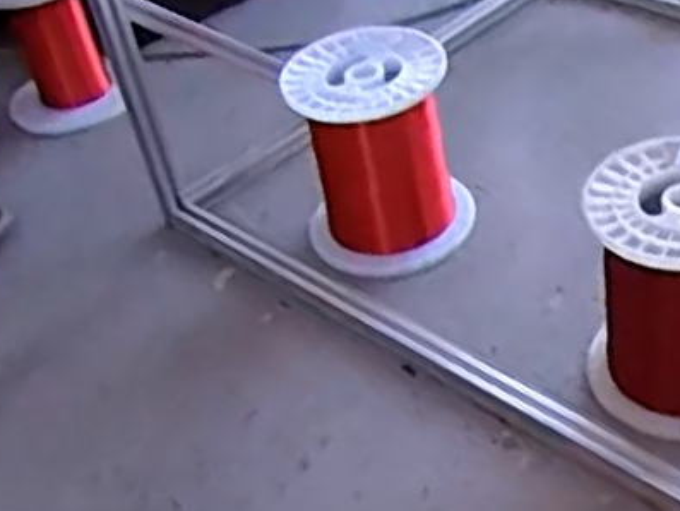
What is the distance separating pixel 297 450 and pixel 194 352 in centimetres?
21.8

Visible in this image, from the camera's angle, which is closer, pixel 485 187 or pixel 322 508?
pixel 322 508

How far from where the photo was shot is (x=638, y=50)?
168.0 cm

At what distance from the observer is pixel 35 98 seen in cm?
184.1

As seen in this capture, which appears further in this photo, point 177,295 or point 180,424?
point 177,295

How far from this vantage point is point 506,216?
58.02 inches

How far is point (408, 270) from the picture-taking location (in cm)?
140.6

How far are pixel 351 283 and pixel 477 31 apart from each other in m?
0.532

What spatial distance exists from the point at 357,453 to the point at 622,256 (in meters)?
0.350

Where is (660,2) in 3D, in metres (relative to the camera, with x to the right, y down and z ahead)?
(0.489, -0.387, 1.733)

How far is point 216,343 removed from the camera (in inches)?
54.17

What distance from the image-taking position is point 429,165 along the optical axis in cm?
135.0

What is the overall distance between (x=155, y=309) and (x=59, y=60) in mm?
489

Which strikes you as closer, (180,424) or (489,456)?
(489,456)

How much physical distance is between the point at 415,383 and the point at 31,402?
44.5 cm

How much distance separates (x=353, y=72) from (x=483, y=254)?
10.72 inches

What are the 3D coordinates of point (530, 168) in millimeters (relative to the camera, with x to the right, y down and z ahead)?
(255, -116, 1537)

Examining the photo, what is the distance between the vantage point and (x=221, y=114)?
1.600 metres

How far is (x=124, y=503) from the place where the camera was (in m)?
1.219

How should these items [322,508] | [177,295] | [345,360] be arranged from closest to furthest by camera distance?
[322,508], [345,360], [177,295]

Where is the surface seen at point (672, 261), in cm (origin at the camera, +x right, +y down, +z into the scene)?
(29.9, 0.6, 102.1)

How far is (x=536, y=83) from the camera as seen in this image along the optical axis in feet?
5.431

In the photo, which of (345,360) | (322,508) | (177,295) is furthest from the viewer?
(177,295)
